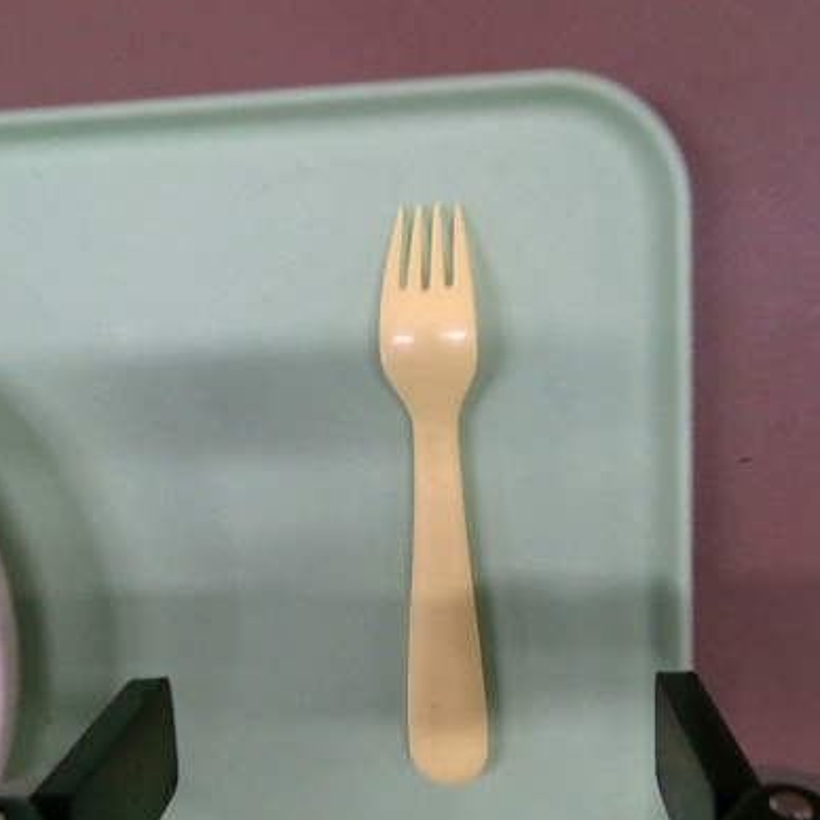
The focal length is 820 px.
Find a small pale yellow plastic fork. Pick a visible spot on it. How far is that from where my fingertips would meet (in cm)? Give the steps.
Where the fingertips would meet: pixel (416, 687), depth ≈ 16.4 cm
Small pale yellow plastic fork: pixel (438, 495), depth ≈ 21.8 cm
Ahead = object depth − fingertip depth = 21.8 − 16.4 = 5.4 cm
Right of the fingertips ≈ 0.2 cm
Down from the fingertips ≈ -3.2 cm
Straight-line distance = √(ahead² + right² + down²) = √(5.4² + 0.2² + (-3.2)²) = 6.3 cm
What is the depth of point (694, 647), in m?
0.218
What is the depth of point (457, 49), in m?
0.215
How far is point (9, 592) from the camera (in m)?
0.241
